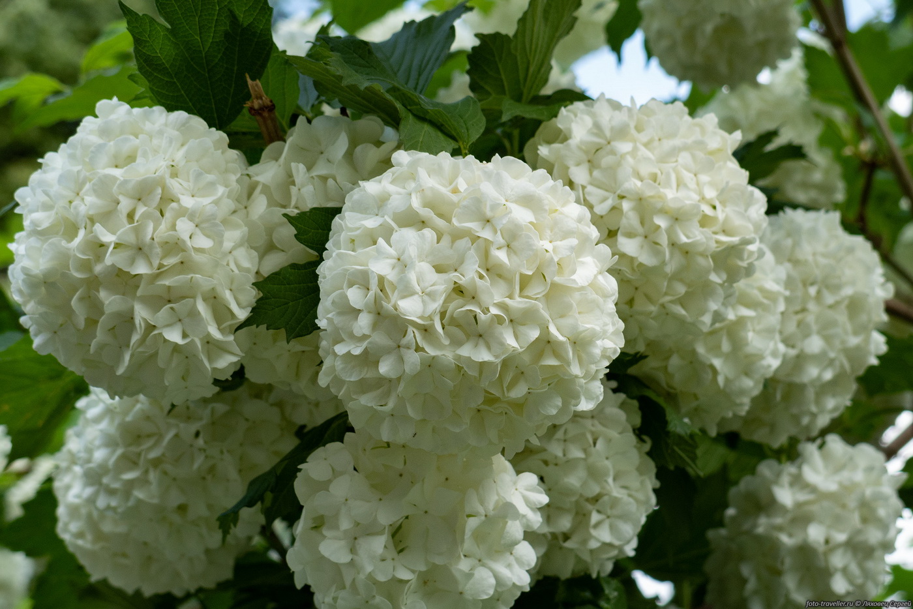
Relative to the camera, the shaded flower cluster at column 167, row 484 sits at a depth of 35.0 cm.
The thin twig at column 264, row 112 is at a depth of 32.6 cm.
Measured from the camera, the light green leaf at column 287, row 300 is 29.6 cm away.
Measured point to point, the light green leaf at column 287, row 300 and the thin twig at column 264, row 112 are 5.9 cm apart.
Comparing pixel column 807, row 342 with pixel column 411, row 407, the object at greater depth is pixel column 807, row 342.
